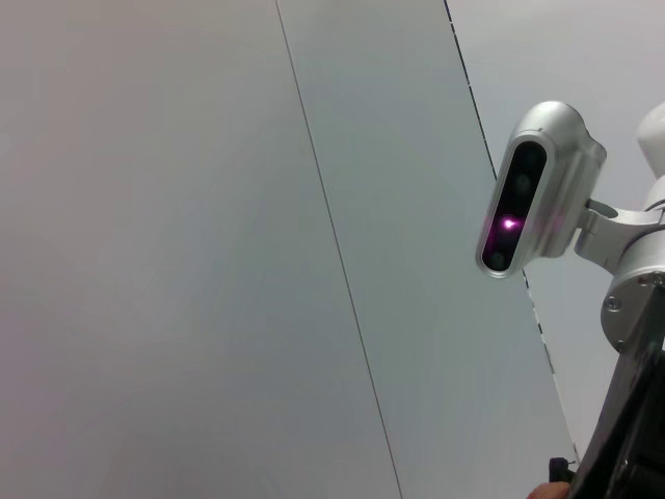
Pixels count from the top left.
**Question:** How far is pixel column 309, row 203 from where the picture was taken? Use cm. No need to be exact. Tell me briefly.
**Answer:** Pixel column 309, row 203 sits about 60 cm away.

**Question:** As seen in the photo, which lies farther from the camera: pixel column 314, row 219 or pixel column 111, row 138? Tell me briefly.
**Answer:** Pixel column 314, row 219 is the more distant one.

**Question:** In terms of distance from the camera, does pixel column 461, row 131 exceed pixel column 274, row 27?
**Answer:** yep

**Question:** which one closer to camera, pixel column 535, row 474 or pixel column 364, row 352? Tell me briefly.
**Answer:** The nearer one is pixel column 364, row 352.

